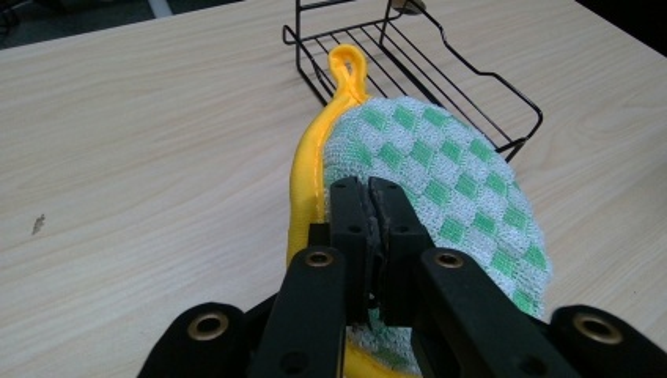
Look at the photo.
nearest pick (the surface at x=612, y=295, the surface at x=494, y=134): surface at x=612, y=295
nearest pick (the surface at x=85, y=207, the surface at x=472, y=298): surface at x=472, y=298
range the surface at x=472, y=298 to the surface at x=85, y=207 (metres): 0.29
